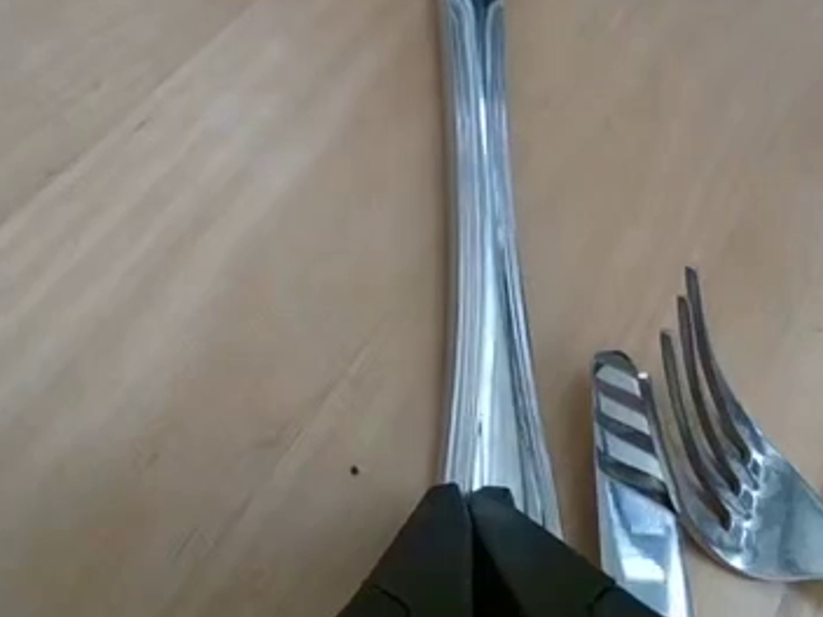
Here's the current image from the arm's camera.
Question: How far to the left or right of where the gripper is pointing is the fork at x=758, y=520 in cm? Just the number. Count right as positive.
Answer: +5.0

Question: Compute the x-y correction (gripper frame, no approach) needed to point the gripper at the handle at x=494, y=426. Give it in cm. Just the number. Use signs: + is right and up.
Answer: (+0.4, +1.4)

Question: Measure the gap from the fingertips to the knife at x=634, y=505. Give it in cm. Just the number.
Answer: 2.8

